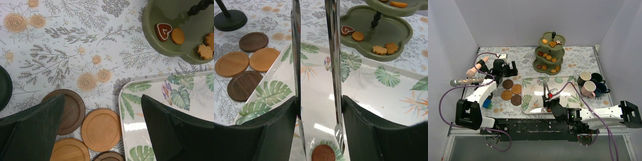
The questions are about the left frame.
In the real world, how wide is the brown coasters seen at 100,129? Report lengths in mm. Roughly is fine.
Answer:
Something like 85mm.
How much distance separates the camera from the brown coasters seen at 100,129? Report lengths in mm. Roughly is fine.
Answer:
Its depth is about 276mm.
